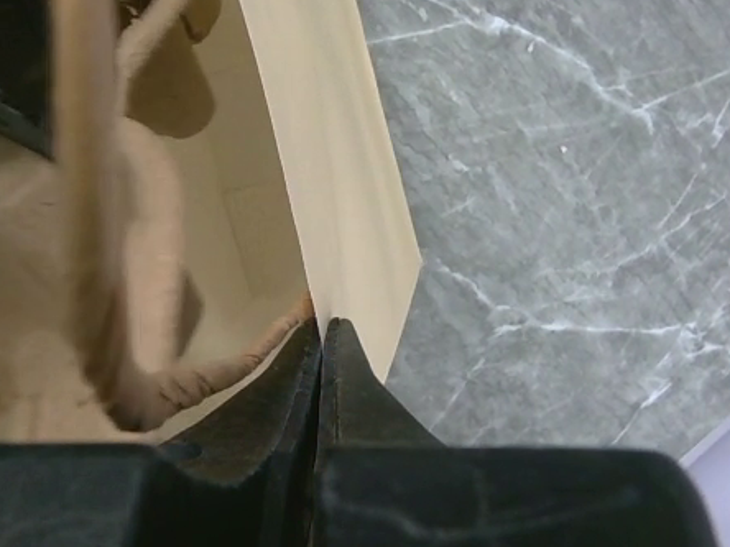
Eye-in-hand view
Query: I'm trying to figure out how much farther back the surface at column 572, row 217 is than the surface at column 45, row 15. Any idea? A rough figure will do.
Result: By about 35 cm.
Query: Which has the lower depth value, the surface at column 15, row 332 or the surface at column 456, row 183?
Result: The surface at column 15, row 332 sits closer.
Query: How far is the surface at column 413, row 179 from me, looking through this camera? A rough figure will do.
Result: It's roughly 44 cm from the lens.
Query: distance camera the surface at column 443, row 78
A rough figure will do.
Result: The surface at column 443, row 78 sits about 44 cm away.
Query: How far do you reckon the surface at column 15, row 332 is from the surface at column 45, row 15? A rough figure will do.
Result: About 8 cm apart.
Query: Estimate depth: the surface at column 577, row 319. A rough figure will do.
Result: Estimated at 49 cm.
